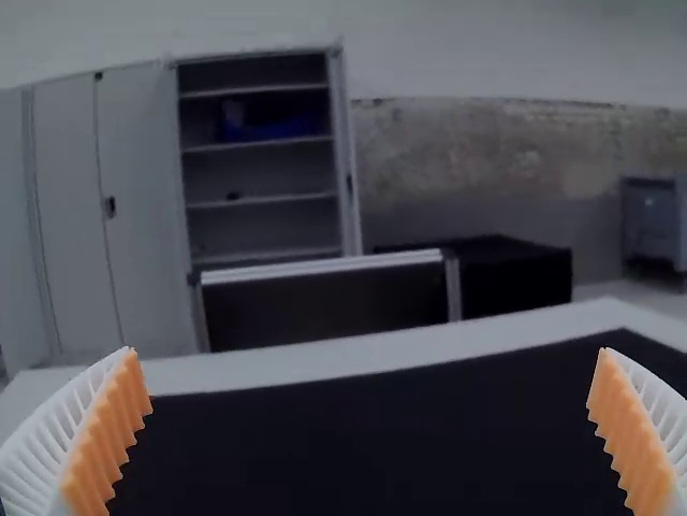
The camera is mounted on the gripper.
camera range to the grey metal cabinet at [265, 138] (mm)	3538
